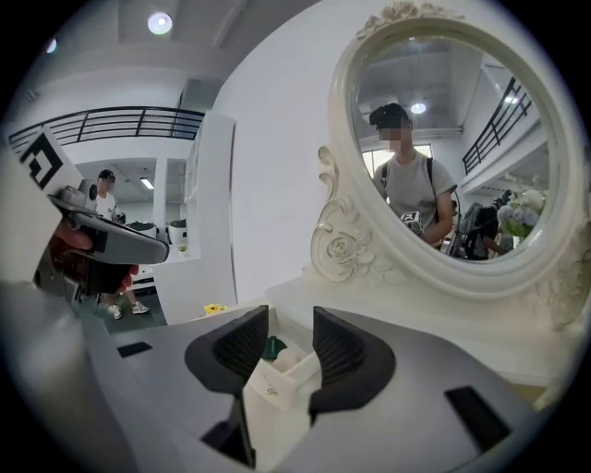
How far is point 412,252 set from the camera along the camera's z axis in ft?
0.601

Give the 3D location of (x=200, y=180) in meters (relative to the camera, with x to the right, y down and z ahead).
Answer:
(-0.641, -0.415, 0.840)

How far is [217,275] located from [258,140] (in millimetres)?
956

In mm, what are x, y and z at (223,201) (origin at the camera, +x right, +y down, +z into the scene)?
(-513, -284, 975)

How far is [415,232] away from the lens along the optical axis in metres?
0.187

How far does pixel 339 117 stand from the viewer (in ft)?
0.782

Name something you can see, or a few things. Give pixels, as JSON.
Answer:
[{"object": "open drawer", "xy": [274, 388]}]

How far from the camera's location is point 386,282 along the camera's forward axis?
0.225m

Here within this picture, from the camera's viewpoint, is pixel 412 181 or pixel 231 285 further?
pixel 231 285

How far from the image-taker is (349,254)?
0.265 metres

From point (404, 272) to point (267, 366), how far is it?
254 millimetres

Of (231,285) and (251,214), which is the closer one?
(251,214)

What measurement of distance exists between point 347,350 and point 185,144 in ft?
10.642

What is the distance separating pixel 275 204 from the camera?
0.573m

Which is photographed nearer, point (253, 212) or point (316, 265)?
point (316, 265)

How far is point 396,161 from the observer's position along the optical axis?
0.210 metres

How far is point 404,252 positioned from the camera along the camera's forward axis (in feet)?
0.632

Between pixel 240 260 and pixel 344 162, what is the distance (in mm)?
879
